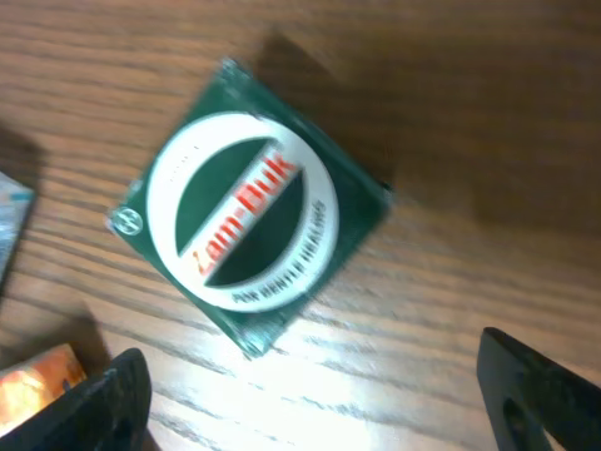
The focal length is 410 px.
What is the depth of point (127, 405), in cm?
8.3
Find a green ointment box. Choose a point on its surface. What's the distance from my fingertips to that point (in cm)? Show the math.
Where the fingertips would meet: at (298, 373), depth ≈ 9.5 cm
Green ointment box: at (251, 208), depth ≈ 11.0 cm
Forward = object depth − fingertip depth = 11.0 − 9.5 = 1.5 cm
Right of the fingertips ≈ -1.3 cm
Down from the fingertips ≈ -3.9 cm
Distance = √(forward² + right² + down²) = √(1.5² + (-1.3)² + (-3.9)²) = 4.4 cm
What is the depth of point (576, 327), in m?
0.124
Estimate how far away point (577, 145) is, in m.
0.117
